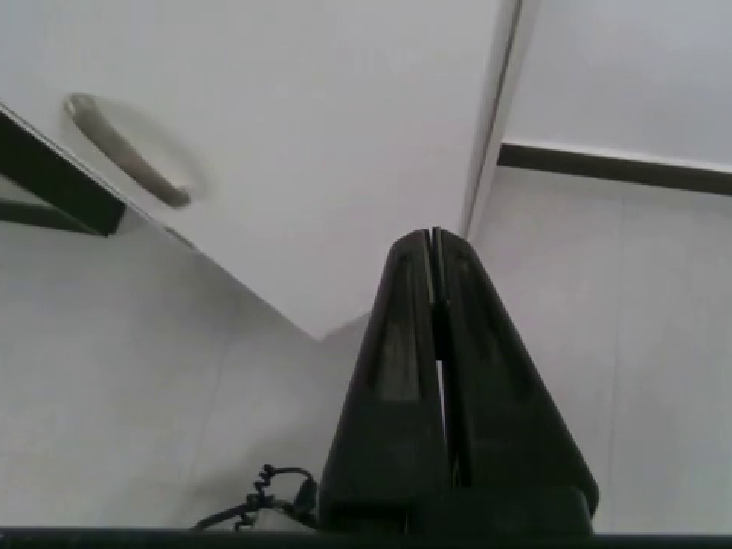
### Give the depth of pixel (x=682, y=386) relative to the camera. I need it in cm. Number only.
82.9

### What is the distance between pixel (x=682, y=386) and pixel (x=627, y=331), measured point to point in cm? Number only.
12.8

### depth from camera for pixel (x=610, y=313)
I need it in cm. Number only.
88.1

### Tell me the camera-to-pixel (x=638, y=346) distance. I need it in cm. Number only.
85.7

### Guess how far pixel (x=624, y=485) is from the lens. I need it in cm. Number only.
80.0

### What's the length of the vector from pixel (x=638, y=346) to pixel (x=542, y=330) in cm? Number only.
17.1

